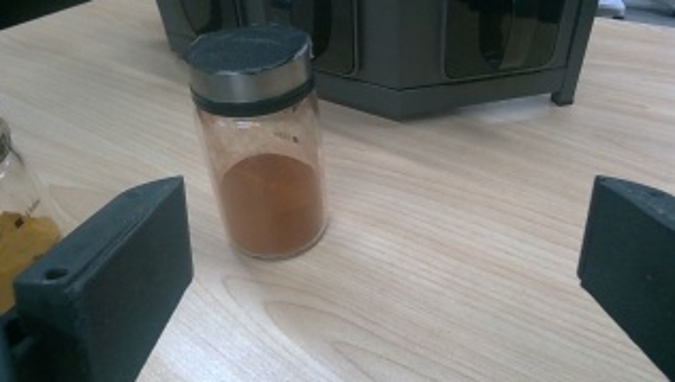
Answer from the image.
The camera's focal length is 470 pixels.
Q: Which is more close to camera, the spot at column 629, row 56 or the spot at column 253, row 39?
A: Checking the spot at column 629, row 56 against the spot at column 253, row 39, the one with less depth is the spot at column 253, row 39.
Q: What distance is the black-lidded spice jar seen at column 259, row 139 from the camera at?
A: The black-lidded spice jar seen at column 259, row 139 is at a depth of 236 millimetres.
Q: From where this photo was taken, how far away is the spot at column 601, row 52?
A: The scene depth at the spot at column 601, row 52 is 488 millimetres.
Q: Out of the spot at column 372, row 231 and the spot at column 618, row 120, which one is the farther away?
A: Between the spot at column 372, row 231 and the spot at column 618, row 120, the one lying at greater depth is the spot at column 618, row 120.
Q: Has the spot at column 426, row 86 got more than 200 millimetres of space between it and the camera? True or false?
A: True
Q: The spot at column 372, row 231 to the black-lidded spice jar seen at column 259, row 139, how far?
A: Going straight from the spot at column 372, row 231 to the black-lidded spice jar seen at column 259, row 139 covers 105 millimetres.
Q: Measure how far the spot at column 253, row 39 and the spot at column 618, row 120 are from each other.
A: Measured in 3D, the distance from the spot at column 253, row 39 to the spot at column 618, row 120 is 318 millimetres.
